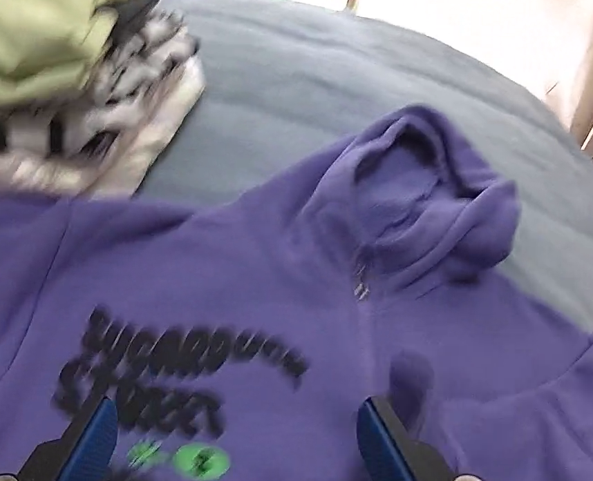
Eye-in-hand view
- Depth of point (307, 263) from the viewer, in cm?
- 31.5 centimeters
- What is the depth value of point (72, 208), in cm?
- 27.1 centimeters
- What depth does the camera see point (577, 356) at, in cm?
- 33.2 centimeters
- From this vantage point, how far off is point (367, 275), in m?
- 0.328 meters
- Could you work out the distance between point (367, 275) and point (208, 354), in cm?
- 14.4 centimeters
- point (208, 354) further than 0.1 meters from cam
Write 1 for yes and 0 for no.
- 1
